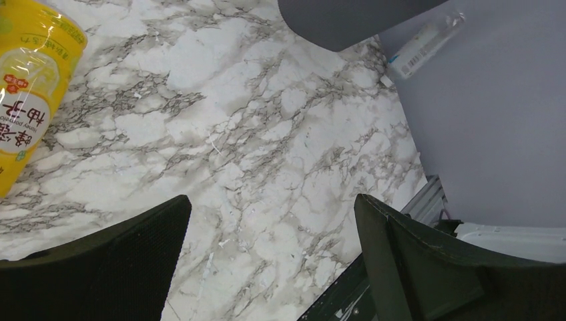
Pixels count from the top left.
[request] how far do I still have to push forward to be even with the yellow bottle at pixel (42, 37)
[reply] 16.7 cm
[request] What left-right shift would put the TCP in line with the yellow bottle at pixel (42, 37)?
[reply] Left: 20.5 cm
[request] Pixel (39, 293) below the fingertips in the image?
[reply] Yes
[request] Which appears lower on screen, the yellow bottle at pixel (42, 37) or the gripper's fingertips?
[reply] The gripper's fingertips
